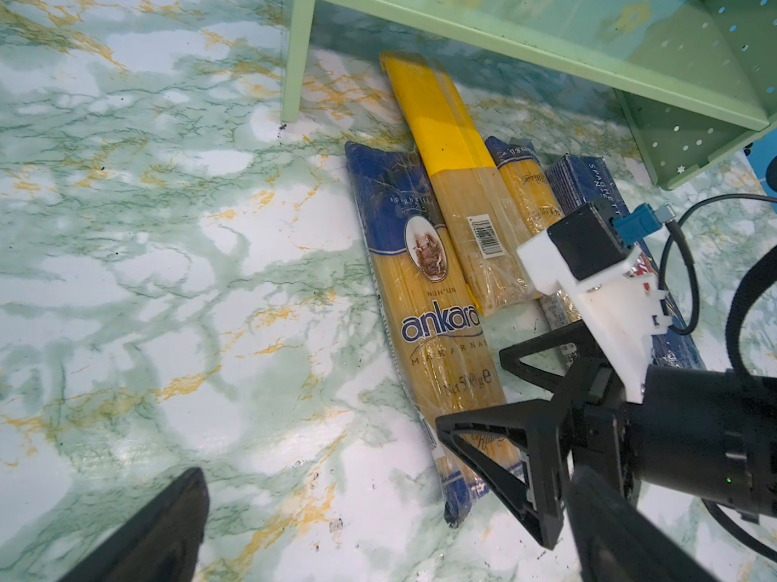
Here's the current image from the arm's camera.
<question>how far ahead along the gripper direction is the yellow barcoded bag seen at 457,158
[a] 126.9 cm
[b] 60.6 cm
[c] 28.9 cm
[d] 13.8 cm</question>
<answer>[c] 28.9 cm</answer>
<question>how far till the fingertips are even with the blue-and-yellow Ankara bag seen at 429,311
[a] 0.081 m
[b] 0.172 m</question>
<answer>[b] 0.172 m</answer>
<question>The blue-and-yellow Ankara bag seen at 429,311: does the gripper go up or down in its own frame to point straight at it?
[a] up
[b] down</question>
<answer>[b] down</answer>
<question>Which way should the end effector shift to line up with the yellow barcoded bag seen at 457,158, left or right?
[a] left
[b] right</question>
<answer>[b] right</answer>
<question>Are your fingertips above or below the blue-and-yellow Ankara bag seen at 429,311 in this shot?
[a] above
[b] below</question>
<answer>[b] below</answer>
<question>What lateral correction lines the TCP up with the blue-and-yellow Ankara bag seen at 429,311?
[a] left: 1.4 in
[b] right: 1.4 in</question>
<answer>[b] right: 1.4 in</answer>
